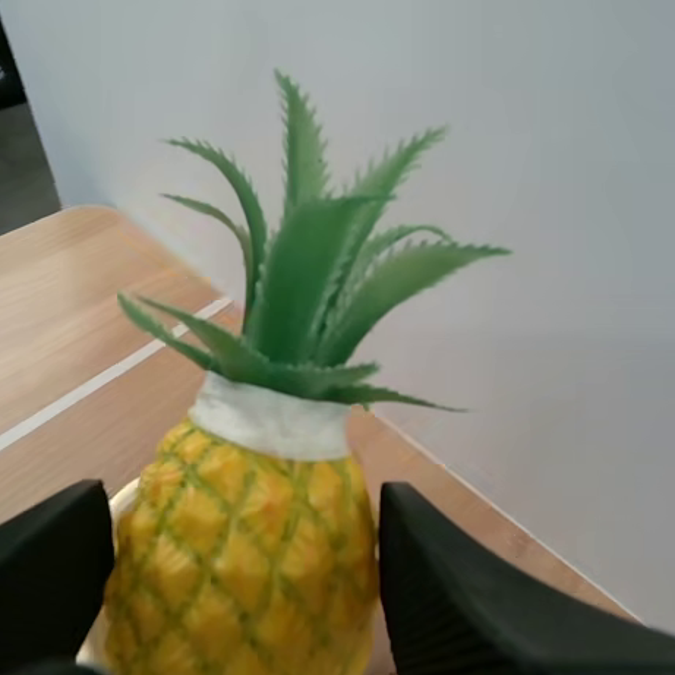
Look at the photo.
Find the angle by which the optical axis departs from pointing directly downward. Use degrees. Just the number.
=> 44
